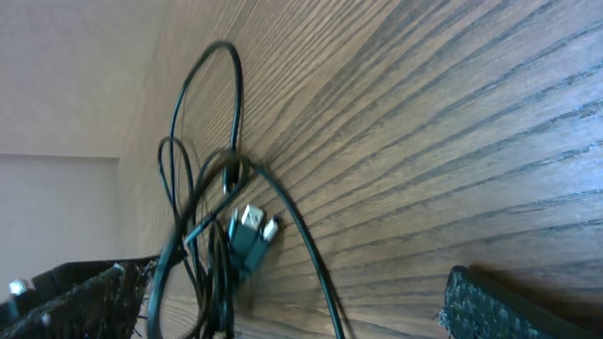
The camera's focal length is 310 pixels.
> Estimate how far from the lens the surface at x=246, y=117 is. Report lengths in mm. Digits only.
232
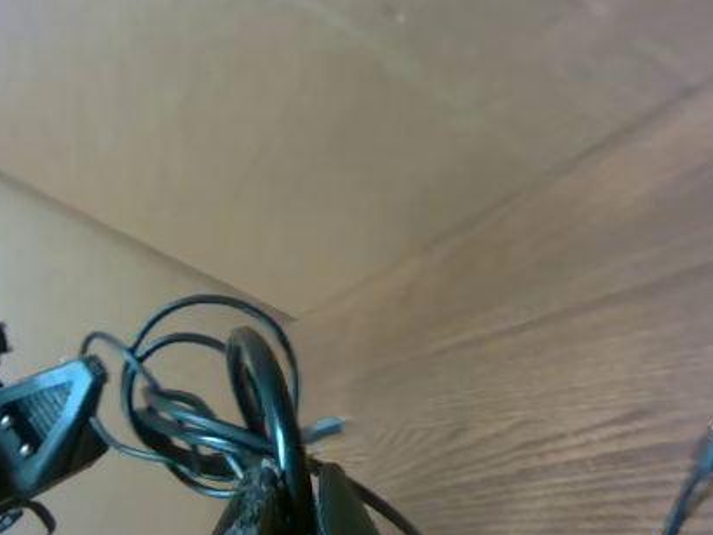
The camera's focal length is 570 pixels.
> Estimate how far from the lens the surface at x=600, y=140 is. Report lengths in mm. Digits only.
534
